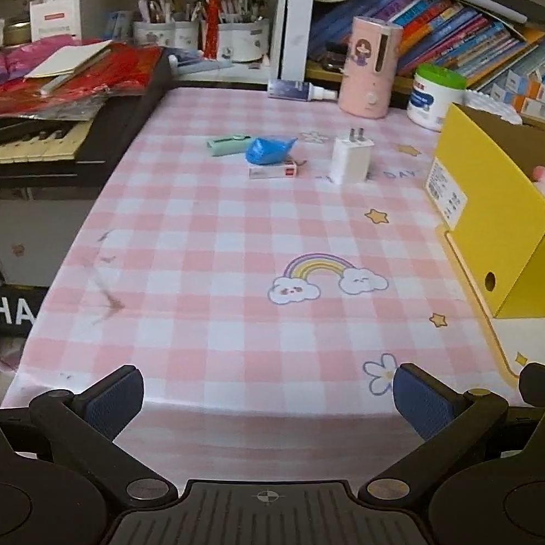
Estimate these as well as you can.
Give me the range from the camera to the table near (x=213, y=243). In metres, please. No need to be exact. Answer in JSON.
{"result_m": 0.37}
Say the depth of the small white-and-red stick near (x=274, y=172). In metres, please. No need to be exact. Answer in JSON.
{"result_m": 0.46}
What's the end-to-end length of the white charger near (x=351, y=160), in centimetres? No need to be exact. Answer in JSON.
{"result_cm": 7}
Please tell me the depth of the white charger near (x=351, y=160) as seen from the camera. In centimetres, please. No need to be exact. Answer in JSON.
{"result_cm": 45}
